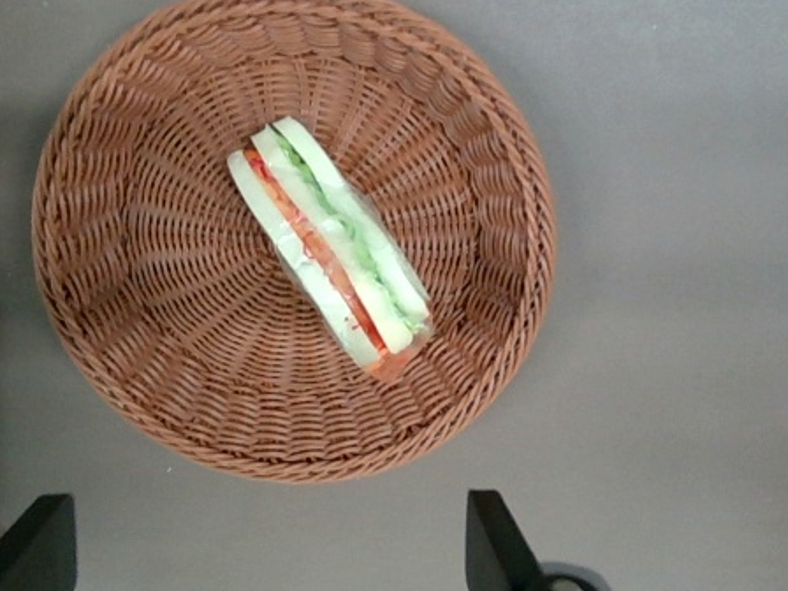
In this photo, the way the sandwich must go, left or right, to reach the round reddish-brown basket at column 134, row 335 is left.
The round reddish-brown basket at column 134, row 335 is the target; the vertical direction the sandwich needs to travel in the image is down.
